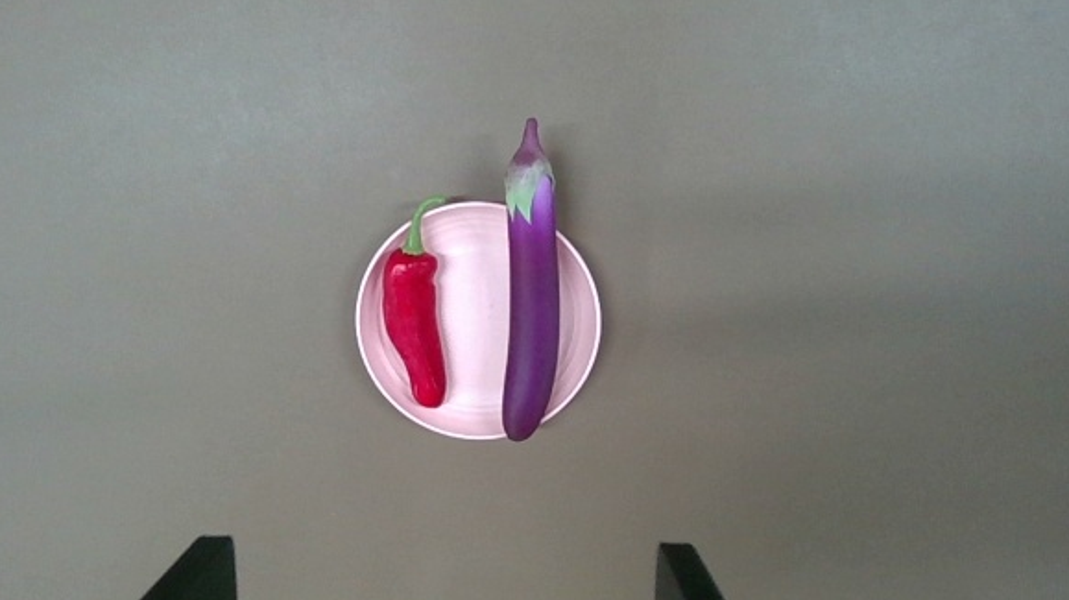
Is the eggplant narrow enough for the fingers, given they open to 2 centimetres? True or false?
False.

quick one: in the image, would the pink plate at [468, 231] go down or up to get to the eggplant?
Down.

With respect to the chili pepper at [408, 277], what is the relative position of the eggplant at [532, 351] along the camera's left/right, up/down and forward/back axes? I need it in cm.
Right 9.5 centimetres, then down 5.6 centimetres, then back 1.2 centimetres.

